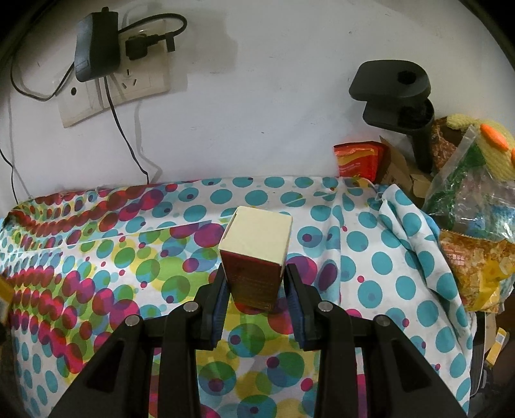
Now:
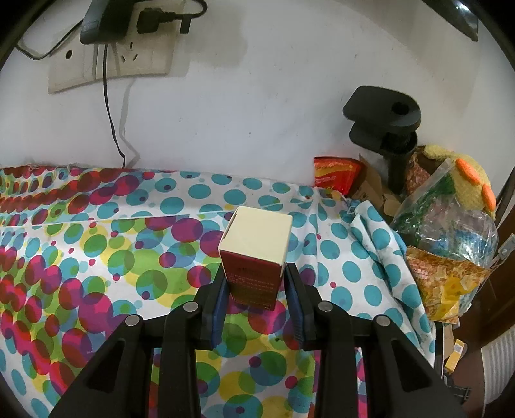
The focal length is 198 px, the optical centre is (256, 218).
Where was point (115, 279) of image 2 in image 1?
[142, 286]
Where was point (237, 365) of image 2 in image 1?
[255, 365]
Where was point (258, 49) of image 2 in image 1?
[249, 48]
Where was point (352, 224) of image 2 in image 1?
[381, 211]
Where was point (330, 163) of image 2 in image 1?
[351, 149]
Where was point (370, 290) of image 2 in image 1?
[402, 282]
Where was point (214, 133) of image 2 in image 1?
[227, 138]
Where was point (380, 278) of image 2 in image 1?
[414, 268]
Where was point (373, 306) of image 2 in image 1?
[406, 299]
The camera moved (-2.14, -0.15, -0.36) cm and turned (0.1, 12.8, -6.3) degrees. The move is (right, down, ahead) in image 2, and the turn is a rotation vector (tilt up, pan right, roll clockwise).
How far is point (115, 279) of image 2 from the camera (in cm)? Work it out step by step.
Match in image 1: (142, 286)
Lens distortion: too large to triangulate
Estimated depth ~ 11.6 cm
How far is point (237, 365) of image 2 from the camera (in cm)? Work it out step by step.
Match in image 1: (255, 365)
Lens distortion: too large to triangulate
Estimated depth ~ 10.0 cm
